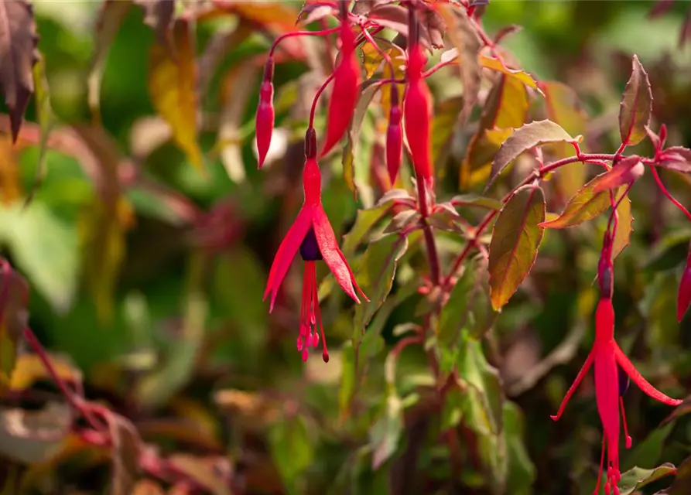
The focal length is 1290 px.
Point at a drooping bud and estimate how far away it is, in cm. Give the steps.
Pixel: (419, 116)
Edges: (412, 45), (425, 181)
Apparent size = sqrt((425 - 412)^2 + (181 - 45)^2) = 137 px
Actual size: about 2.8 cm
Depth = focal length * actual size / apparent size = 1290 * 2.8 / 137 = 26.4 cm
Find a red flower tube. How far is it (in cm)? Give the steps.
Pixel: (310, 250)
Edges: (306, 360), (310, 128)
Apparent size = sqrt((310 - 306)^2 + (360 - 128)^2) = 232 px
Actual size: about 5.1 cm
Depth = focal length * actual size / apparent size = 1290 * 5.1 / 232 = 28.4 cm
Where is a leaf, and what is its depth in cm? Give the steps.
Pixel: (43, 122)
Edges: (28, 203), (42, 56)
Apparent size = sqrt((42 - 28)^2 + (203 - 56)^2) = 148 px
Actual size: about 4.2 cm
Depth = focal length * actual size / apparent size = 1290 * 4.2 / 148 = 36.6 cm
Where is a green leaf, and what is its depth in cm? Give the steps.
Pixel: (515, 242)
Edges: (495, 308), (532, 186)
Apparent size = sqrt((532 - 495)^2 + (308 - 186)^2) = 127 px
Actual size: about 2.9 cm
Depth = focal length * actual size / apparent size = 1290 * 2.9 / 127 = 29.5 cm
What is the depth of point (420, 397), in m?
0.393
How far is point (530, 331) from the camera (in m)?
0.462
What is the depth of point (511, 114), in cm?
35.6
